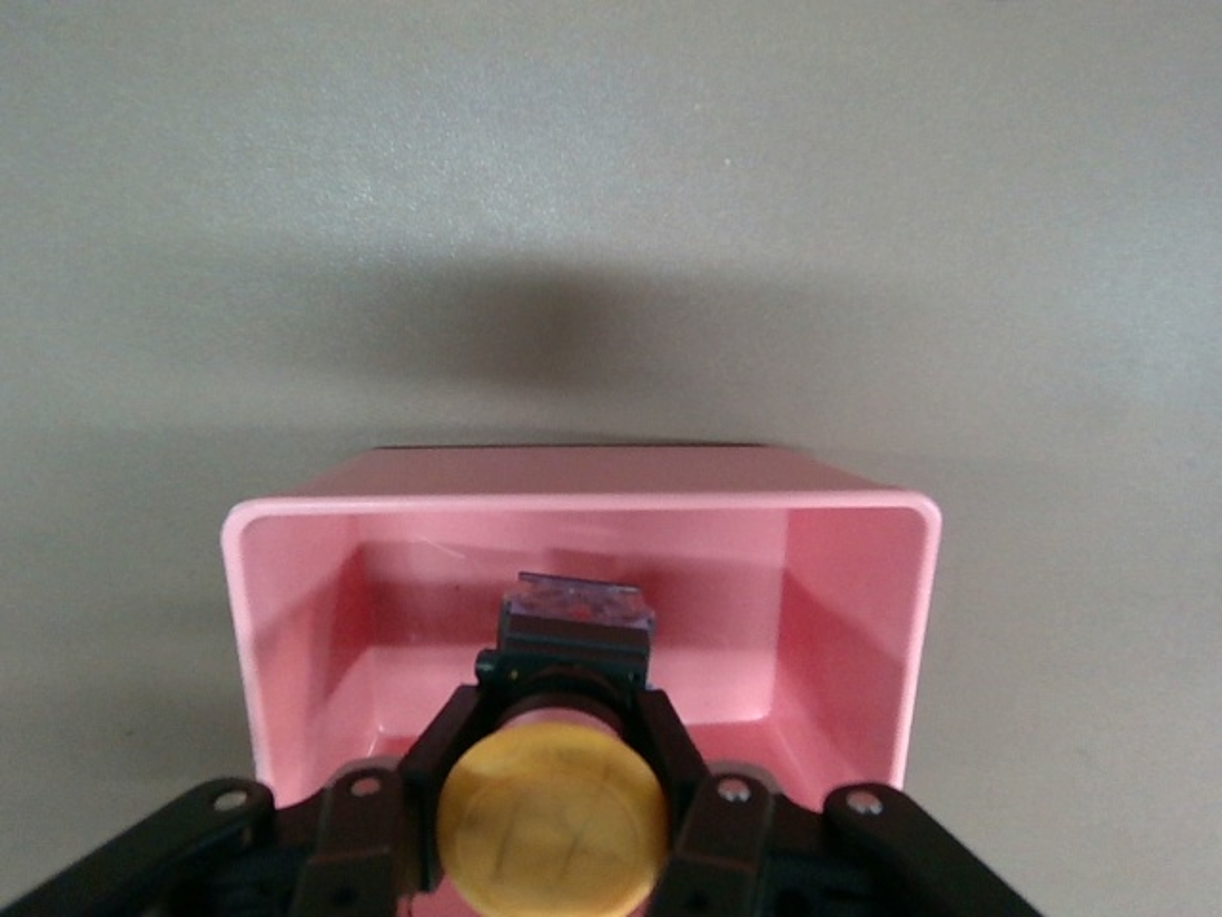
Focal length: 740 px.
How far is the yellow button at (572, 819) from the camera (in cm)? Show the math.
Actual size ~ 3.7 cm
Edges: (438, 819), (665, 819)
Size in pixels = 665 - 438 = 227 px
Depth = focal length * actual size / size in pixels = 740 * 3.7 / 227 = 12.1 cm
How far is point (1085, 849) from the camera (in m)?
0.280
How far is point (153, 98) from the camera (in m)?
0.184
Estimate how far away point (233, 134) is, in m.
0.188
